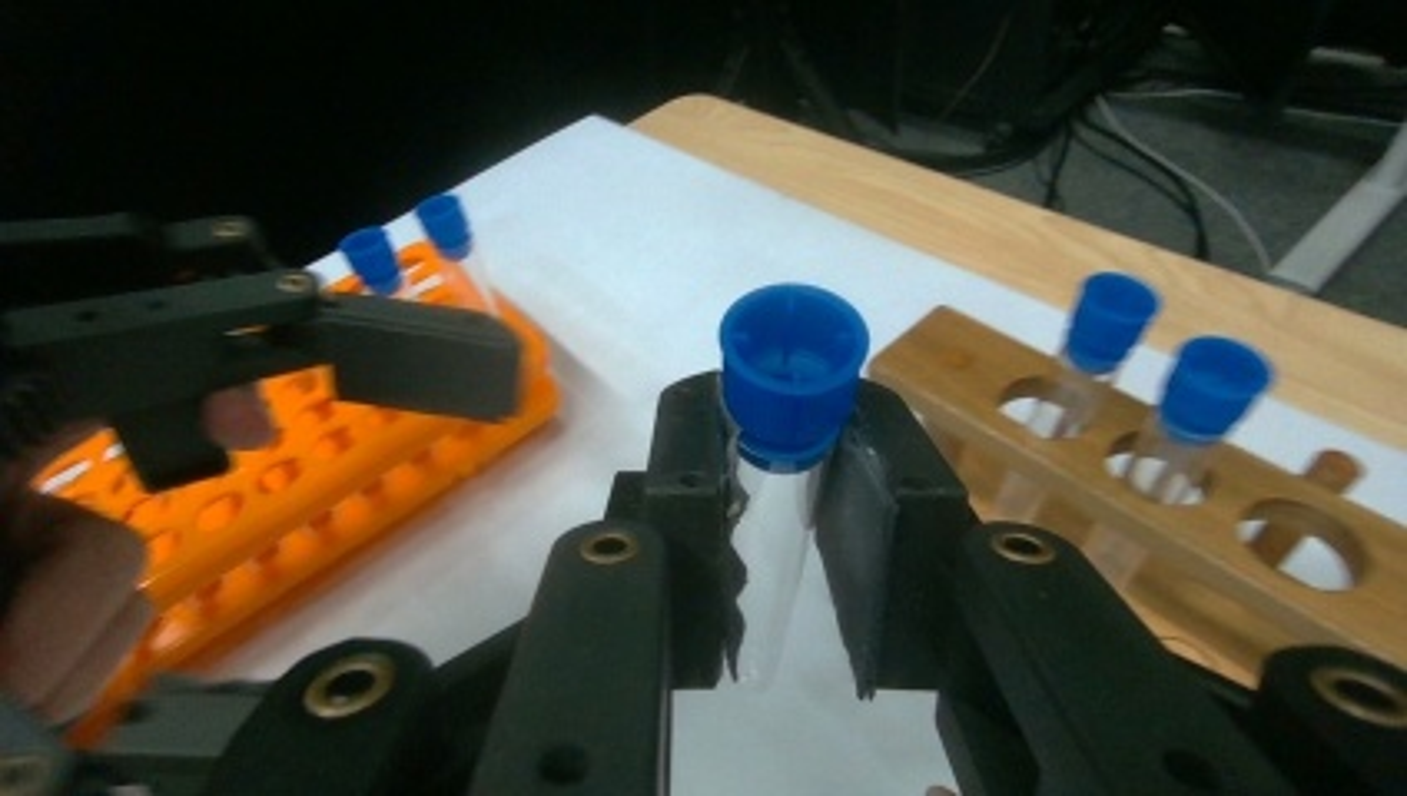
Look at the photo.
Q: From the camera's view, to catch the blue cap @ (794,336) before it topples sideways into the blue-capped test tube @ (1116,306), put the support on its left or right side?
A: right
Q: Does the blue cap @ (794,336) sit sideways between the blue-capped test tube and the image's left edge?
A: yes
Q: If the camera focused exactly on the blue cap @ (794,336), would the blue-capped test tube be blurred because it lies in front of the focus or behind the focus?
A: behind the focus
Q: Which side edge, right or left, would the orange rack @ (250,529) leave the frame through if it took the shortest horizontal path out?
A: left
